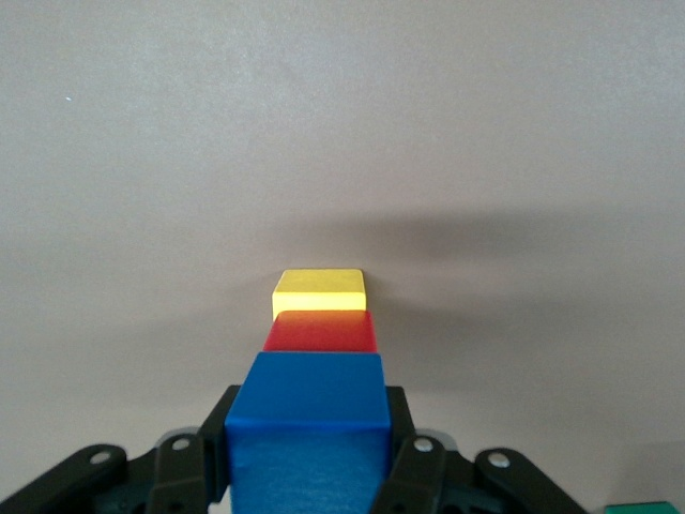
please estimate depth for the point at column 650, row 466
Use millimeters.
Approximately 304 mm.
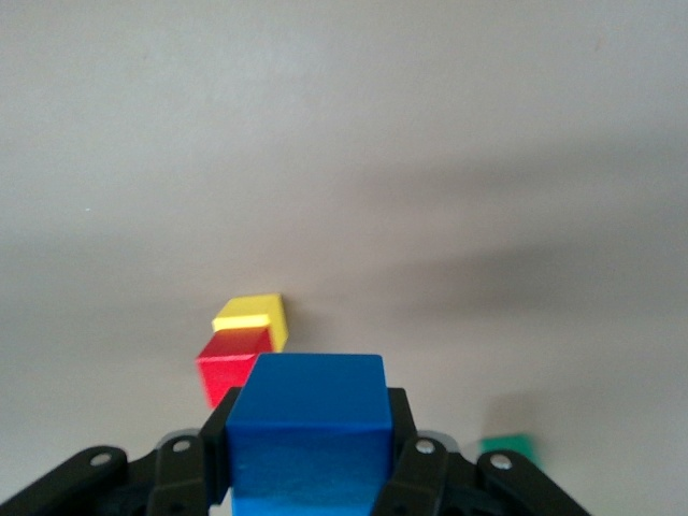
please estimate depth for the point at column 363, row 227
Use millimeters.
Approximately 379 mm.
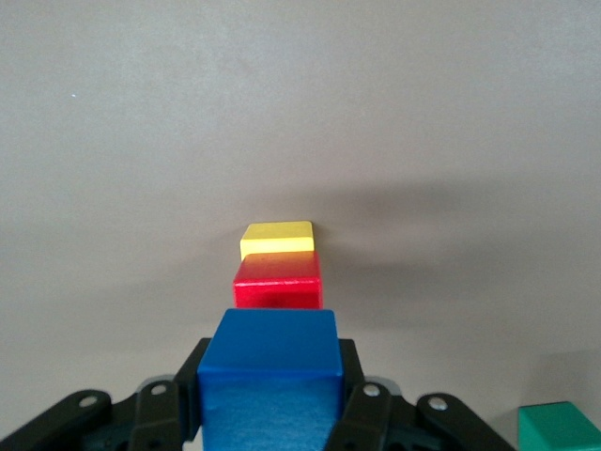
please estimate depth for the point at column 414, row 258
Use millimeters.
Approximately 299 mm.
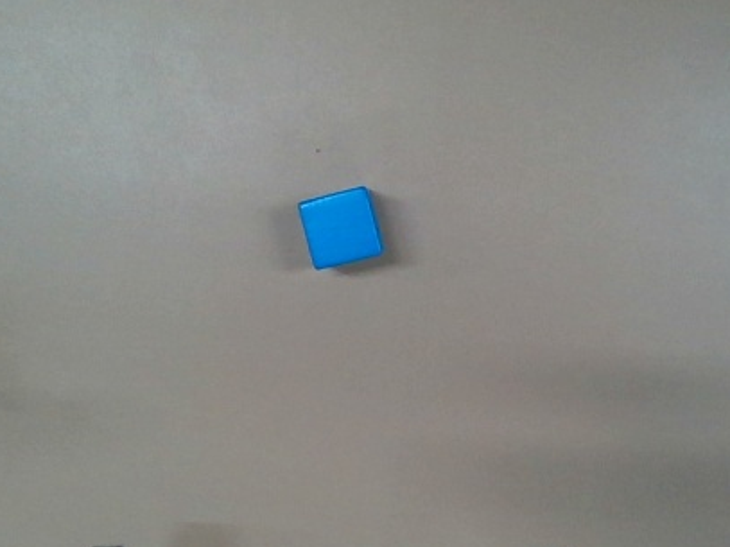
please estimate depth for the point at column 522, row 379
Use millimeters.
Approximately 548 mm.
